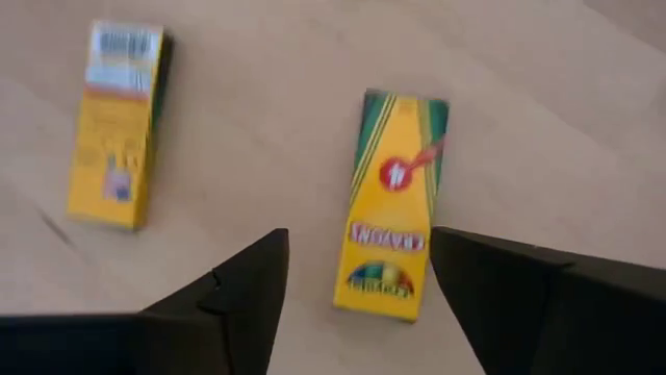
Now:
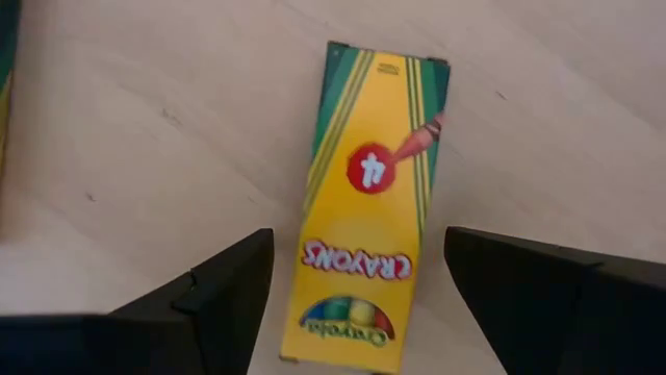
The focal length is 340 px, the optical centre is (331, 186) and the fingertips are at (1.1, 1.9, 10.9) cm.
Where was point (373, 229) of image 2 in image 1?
[397, 215]
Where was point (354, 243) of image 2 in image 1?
[385, 224]
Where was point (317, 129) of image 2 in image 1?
[358, 149]
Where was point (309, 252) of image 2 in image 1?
[354, 230]
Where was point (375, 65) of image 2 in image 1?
[401, 104]
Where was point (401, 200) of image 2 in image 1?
[416, 195]
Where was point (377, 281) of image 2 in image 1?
[400, 252]
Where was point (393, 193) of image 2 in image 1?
[411, 191]
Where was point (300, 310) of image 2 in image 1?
[347, 271]
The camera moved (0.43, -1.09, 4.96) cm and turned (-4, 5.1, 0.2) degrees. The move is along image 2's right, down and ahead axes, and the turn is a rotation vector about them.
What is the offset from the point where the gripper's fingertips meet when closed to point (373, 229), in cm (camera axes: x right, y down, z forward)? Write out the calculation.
Match in image 1: (397, 215)
Lens distortion: small
Without the rotation = (397, 215) rotated by (4, -5.1, -0.2) degrees = (366, 191)
Shift in y = 191 - 229 = -38 px
Pixels from centre = 191 - 186 = 5 px
Depth = (focal length * move down - pixels from centre * move ahead) / shift = (340 * (-1.09) - 5 * 4.96) / (-38) = (-370.6 - 24.8) / (-38) = -395.4 / (-38) = 10.4 cm
Right of the camera = (x - centre x) * depth / focal length = (373 - 331) * 10.4 / 340 = 1.3 cm
Down from the camera = (y - centre y) * depth / focal length = (229 - 186) * 10.4 / 340 = 1.3 cm
From the fingertips = (right, down, depth) - fingertips = (1.3, 1.3, 10.4) - (1.1, 1.9, 10.9) = (0.2, -0.6, -0.5) cm
Between the fingers? yes
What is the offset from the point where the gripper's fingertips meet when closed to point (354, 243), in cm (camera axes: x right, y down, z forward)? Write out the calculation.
Match in image 1: (385, 224)
Lens distortion: small
Without the rotation = (385, 224) rotated by (4, -5.1, -0.2) degrees = (354, 200)
Shift in y = 200 - 243 = -43 px
Pixels from centre = 200 - 186 = 14 px
Depth = (focal length * move down - pixels from centre * move ahead) / shift = (340 * (-1.09) - 14 * 4.96) / (-43) = (-370.6 - 69.44) / (-43) = -440.04 / (-43) = 10.2 cm
Right of the camera = (x - centre x) * depth / focal length = (354 - 331) * 10.2 / 340 = 0.7 cm
Down from the camera = (y - centre y) * depth / focal length = (243 - 186) * 10.2 / 340 = 1.7 cm
From the fingertips = (right, down, depth) - fingertips = (0.7, 1.7, 10.2) - (1.1, 1.9, 10.9) = (-0.4, -0.2, -0.7) cm
Between the fingers? yes
